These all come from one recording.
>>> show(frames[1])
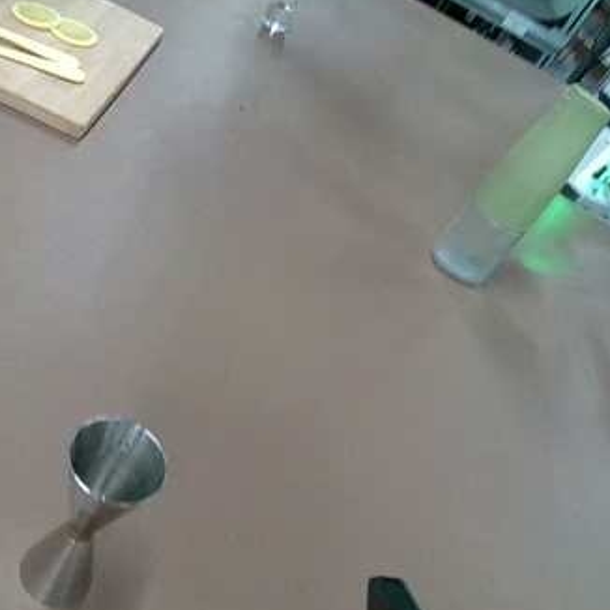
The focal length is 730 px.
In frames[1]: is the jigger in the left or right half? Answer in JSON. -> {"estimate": "left"}
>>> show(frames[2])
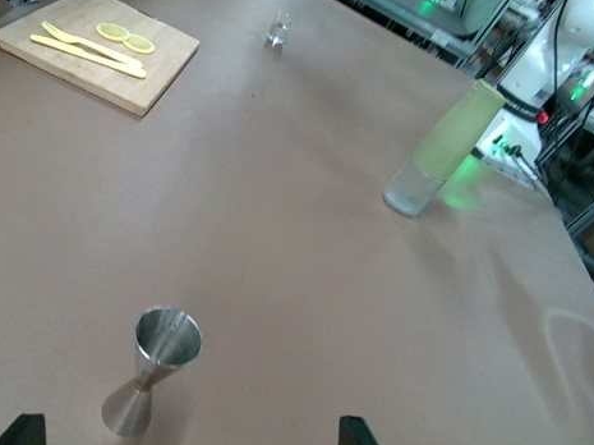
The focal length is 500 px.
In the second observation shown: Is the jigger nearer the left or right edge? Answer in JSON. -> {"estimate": "left"}
